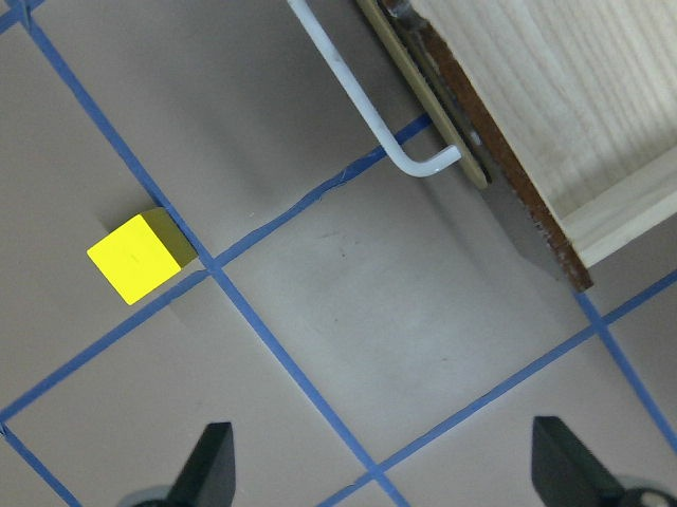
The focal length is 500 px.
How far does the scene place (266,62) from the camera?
1.236 feet

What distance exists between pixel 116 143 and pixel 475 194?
0.289m

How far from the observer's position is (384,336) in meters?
0.438

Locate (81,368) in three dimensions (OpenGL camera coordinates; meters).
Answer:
(-0.229, -0.100, -0.427)

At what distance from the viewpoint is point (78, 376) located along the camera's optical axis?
1.406 feet

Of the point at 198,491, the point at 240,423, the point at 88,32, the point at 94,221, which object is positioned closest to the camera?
the point at 198,491

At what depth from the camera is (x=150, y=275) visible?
0.371m

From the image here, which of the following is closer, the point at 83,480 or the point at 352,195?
the point at 352,195

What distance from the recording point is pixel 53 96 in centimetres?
37.1

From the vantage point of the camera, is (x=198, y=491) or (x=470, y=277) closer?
(x=198, y=491)

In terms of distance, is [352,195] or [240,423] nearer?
[352,195]

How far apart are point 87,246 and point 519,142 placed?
360 mm

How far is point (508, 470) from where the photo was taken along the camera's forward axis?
1.547 ft

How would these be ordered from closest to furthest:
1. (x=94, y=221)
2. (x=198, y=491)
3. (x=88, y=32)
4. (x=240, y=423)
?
(x=198, y=491), (x=88, y=32), (x=94, y=221), (x=240, y=423)

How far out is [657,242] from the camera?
1.398ft

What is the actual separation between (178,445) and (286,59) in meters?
0.350

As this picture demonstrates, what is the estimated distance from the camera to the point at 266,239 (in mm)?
410

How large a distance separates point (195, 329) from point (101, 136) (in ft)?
0.563

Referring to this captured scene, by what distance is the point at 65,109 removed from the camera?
1.226 feet

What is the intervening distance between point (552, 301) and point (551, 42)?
21.3 cm

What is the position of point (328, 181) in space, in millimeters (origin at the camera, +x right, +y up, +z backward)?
(-15, 58, -402)

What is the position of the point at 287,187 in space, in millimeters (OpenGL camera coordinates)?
(-48, 53, -401)

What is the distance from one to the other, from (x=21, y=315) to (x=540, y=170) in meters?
0.445
